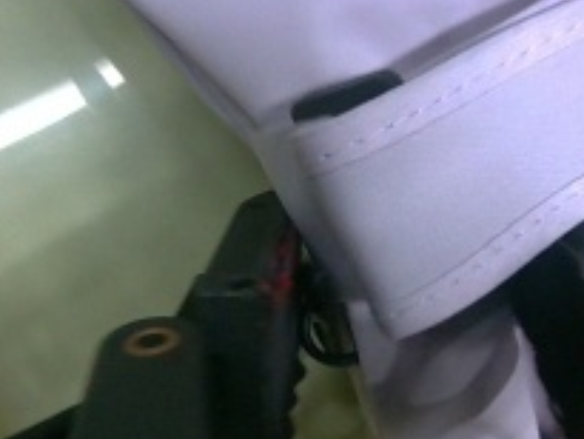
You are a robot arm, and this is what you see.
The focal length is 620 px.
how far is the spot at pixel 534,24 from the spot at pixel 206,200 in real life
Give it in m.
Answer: 0.083 m
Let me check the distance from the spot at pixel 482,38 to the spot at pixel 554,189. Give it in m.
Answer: 0.020 m
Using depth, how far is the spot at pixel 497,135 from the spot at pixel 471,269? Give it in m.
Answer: 0.015 m
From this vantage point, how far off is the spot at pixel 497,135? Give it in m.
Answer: 0.067 m
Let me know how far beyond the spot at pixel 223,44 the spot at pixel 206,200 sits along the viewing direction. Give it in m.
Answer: 0.061 m
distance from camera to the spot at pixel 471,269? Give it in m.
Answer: 0.069 m
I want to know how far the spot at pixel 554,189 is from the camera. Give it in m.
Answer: 0.070 m
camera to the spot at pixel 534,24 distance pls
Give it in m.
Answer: 0.066 m
